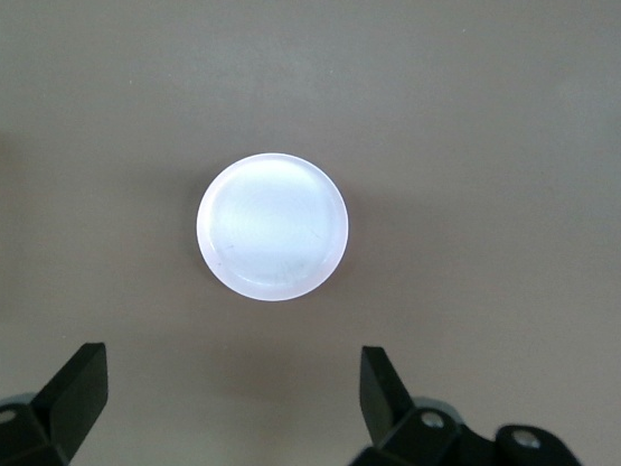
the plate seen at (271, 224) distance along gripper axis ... 38 centimetres
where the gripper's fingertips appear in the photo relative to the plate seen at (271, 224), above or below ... below
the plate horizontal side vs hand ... right
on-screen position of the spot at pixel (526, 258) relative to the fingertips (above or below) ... above
